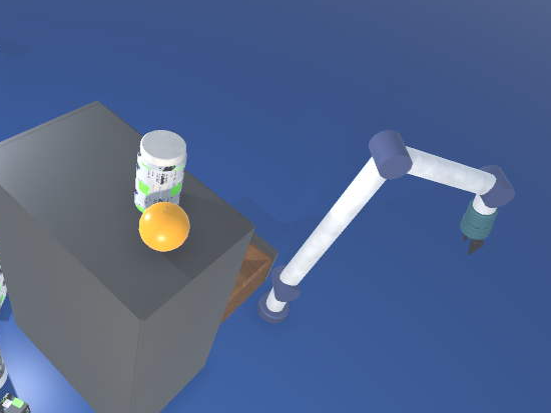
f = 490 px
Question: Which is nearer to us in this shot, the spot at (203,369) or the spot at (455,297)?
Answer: the spot at (203,369)

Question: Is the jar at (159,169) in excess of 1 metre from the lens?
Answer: no

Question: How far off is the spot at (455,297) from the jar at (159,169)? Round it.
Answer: around 1.2 metres

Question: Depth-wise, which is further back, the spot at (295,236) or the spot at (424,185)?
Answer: the spot at (424,185)

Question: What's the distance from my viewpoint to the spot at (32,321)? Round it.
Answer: around 1.1 metres

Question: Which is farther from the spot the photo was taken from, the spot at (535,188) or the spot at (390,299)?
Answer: the spot at (535,188)

